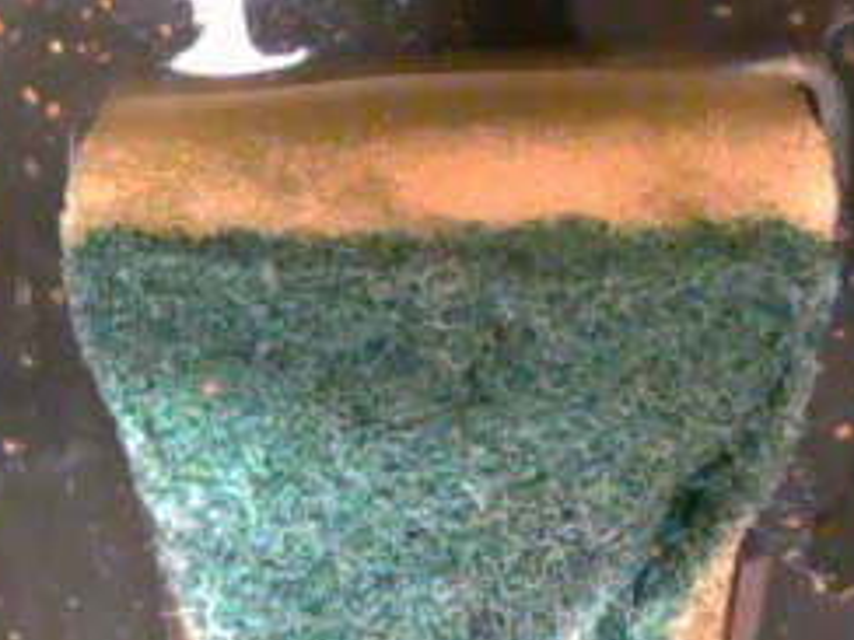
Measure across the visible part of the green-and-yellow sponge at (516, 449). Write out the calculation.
True span ≈ 4.9 cm
Edges: (128, 457), (793, 444)
Span in pixels = √((793 - 128)² + (457 - 444)²) = 665 px
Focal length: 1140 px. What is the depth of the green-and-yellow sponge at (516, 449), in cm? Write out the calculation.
Distance = focal length · true span / span in pixels = 1140 · 4.9 / 665 = 8.4 cm
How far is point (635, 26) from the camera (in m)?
0.090
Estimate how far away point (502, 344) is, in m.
0.078
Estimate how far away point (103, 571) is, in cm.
11.4
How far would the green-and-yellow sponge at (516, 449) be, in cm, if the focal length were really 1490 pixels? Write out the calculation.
Distance = focal length · true span / span in pixels = 1490 · 4.9 / 665 = 11.0 cm
